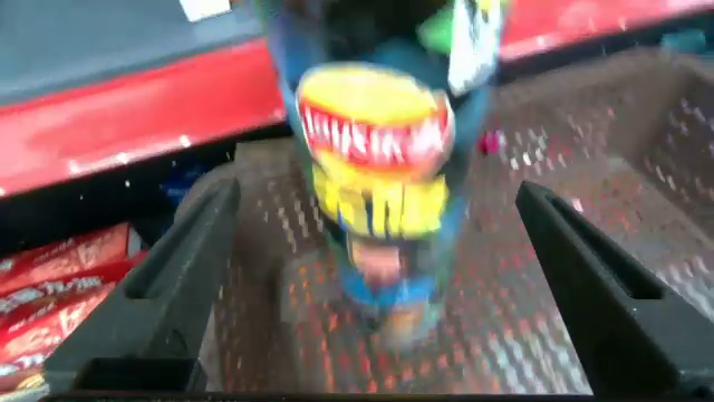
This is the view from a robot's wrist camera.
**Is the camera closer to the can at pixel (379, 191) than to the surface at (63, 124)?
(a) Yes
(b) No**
(a)

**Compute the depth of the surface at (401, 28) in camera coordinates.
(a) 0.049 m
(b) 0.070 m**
(b)

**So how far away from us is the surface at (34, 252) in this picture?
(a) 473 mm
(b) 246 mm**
(a)

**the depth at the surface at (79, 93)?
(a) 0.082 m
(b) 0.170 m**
(b)

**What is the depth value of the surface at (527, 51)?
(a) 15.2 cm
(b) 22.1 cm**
(b)

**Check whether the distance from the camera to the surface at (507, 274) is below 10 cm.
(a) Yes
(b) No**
(b)

